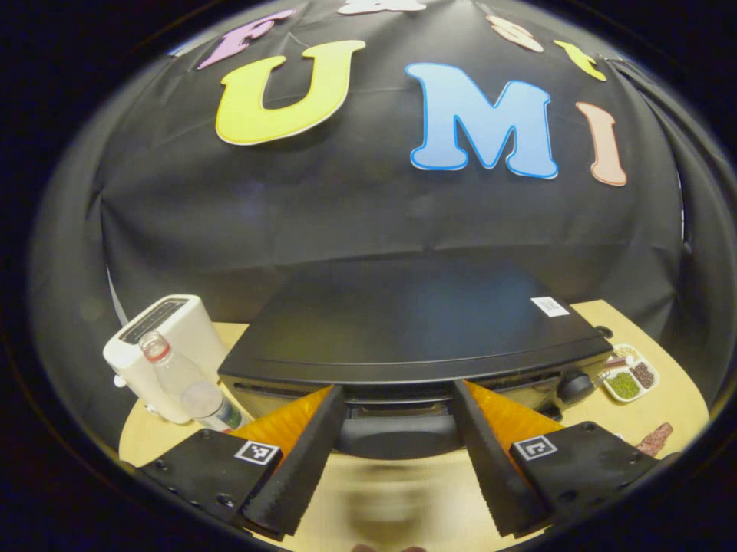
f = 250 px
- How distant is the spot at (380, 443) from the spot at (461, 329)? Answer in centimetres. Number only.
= 12.2
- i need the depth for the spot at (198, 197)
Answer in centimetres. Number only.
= 42.6
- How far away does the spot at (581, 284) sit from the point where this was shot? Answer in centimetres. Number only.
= 49.0
